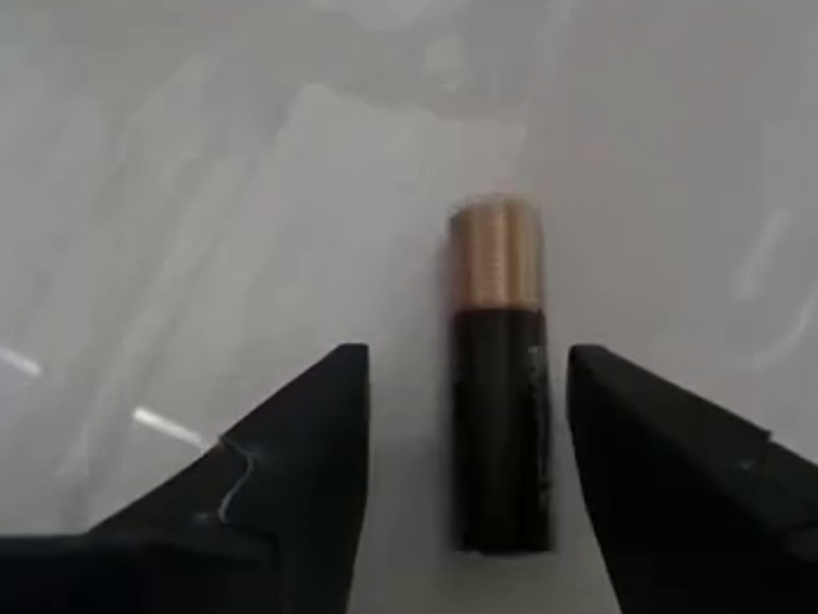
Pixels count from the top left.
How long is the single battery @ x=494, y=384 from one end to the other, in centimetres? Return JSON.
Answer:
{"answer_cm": 5.2}
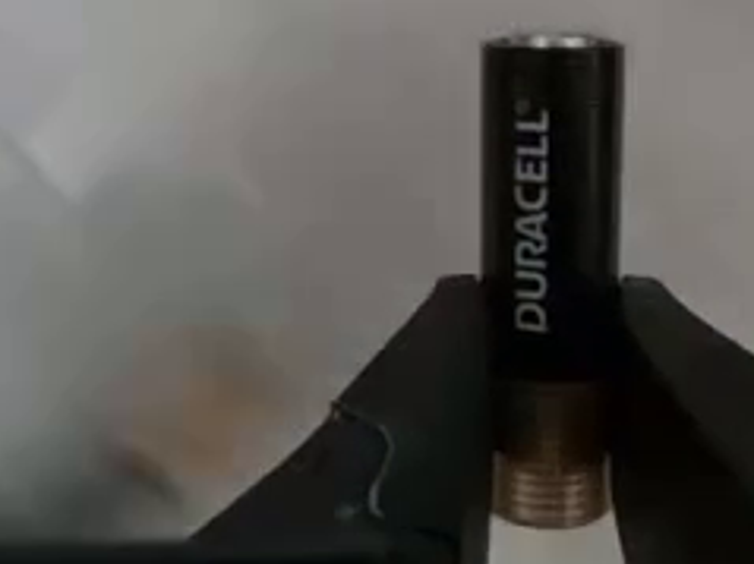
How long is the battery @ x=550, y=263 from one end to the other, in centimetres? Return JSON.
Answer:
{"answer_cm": 4.5}
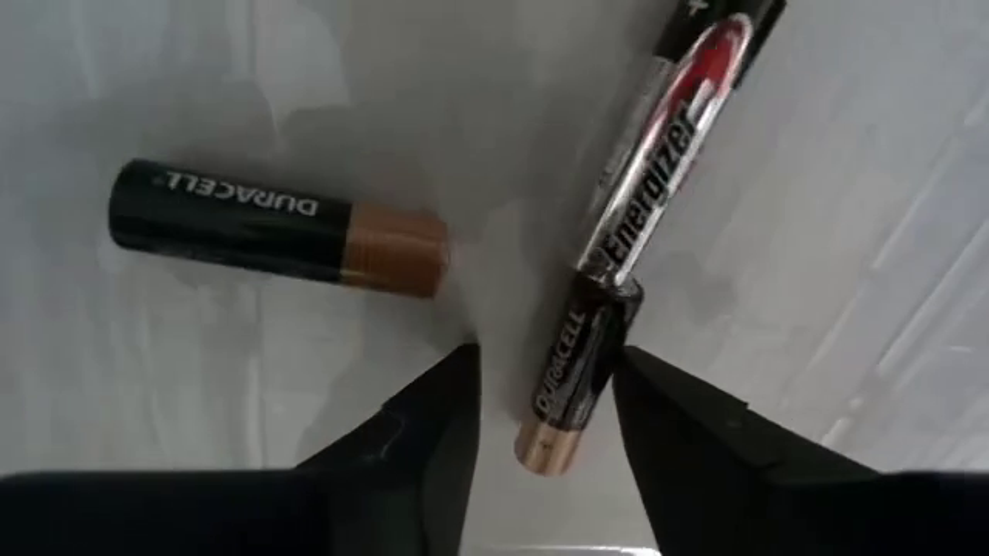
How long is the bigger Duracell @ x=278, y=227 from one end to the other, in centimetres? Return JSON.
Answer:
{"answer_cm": 5.0}
